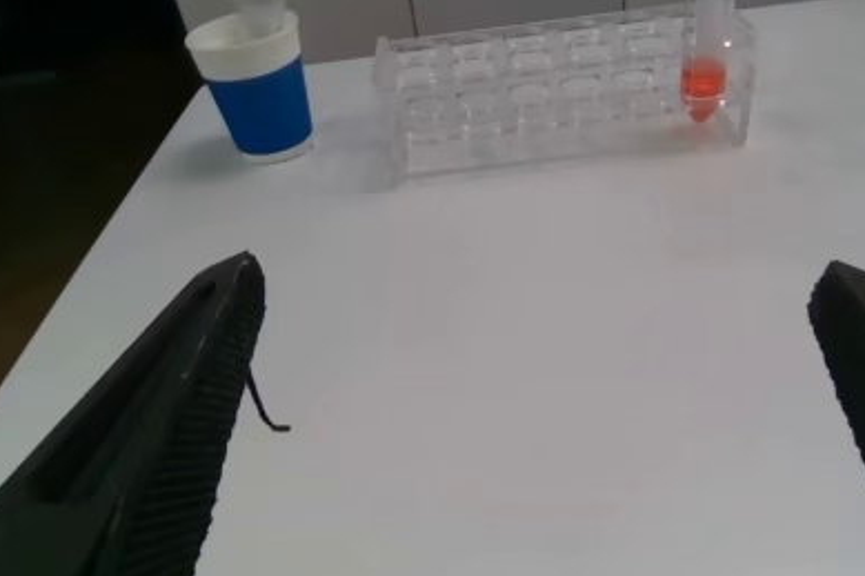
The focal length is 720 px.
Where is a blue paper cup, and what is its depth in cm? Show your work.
Location: (252, 72)
Edges: (240, 21), (259, 160)
Apparent size = √((259 - 240)² + (160 - 21)²) = 140 px
Actual size ≈ 10.0 cm
Depth = focal length · actual size / apparent size = 720 · 10.0 / 140 = 51.4 cm
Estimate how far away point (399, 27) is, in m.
1.342
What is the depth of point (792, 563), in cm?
25.5
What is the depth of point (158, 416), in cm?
8.4
